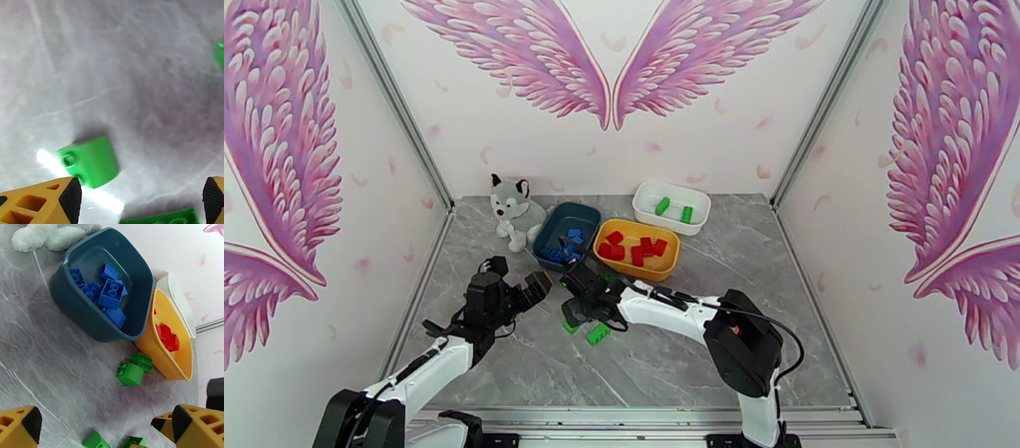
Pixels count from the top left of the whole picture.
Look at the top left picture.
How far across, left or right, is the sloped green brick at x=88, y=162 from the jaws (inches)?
Left: 1.4 inches
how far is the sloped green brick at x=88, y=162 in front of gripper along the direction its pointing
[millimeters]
36 millimeters
